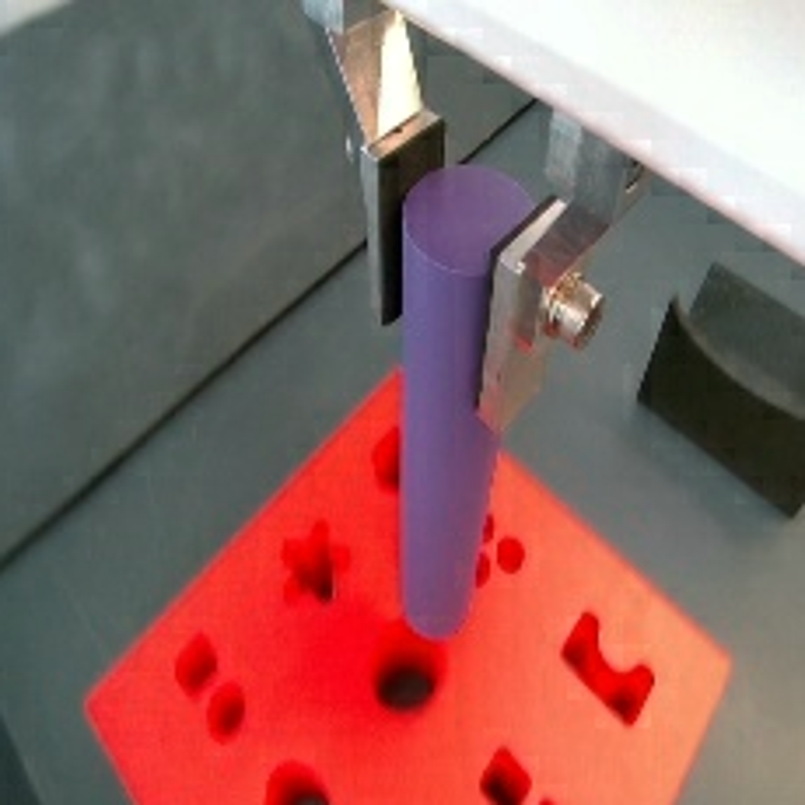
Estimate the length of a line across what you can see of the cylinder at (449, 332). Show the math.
Physical size ≈ 15.4 cm
Opposite edges: (409, 618), (473, 164)
Size in the image = sqrt((473 - 409)^2 + (618 - 164)^2) = 458 px
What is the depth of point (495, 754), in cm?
25.5
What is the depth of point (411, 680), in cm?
31.1
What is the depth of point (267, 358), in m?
0.438
